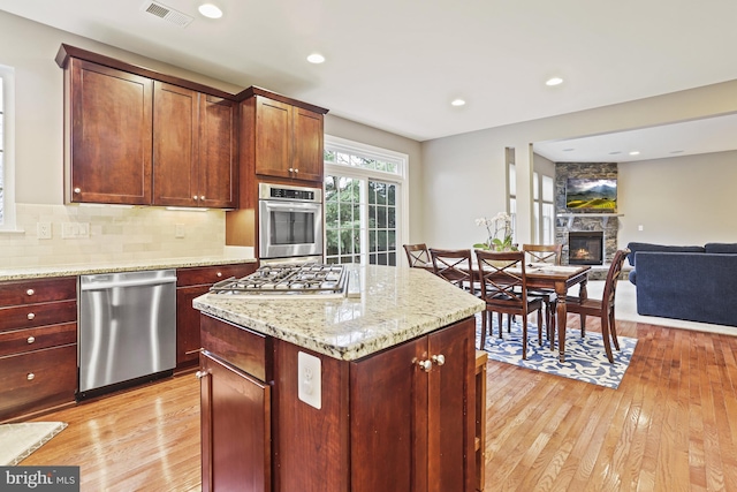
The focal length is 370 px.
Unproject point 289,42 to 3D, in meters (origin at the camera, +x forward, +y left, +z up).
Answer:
(2.86, 0.61, 1.59)

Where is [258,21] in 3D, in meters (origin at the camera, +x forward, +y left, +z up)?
(2.57, 0.77, 1.57)

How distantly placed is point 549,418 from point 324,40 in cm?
310

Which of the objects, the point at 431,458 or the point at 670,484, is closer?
the point at 431,458

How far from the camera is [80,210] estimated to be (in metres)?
2.78

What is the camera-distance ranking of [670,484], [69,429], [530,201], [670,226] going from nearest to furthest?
[670,484] < [69,429] < [530,201] < [670,226]

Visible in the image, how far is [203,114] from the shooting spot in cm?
320

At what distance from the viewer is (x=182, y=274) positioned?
285cm

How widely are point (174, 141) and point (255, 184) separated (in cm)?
71

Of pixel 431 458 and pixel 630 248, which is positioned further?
pixel 630 248

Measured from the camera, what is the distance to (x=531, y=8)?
2.46 m

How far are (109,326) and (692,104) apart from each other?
5.70m

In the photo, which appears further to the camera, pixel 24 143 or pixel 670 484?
pixel 24 143

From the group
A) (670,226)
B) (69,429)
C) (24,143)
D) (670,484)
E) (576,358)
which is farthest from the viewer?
(670,226)

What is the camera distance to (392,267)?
246cm

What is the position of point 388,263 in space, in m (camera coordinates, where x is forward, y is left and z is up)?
(5.61, -0.31, -0.26)

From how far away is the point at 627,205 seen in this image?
28.0 feet

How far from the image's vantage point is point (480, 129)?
5.36 metres

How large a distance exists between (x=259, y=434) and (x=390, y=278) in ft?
3.42

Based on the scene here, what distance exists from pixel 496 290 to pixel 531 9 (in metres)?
2.32

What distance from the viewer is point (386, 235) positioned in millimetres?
5531

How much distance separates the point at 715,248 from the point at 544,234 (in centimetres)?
284

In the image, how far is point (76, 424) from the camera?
2.18m
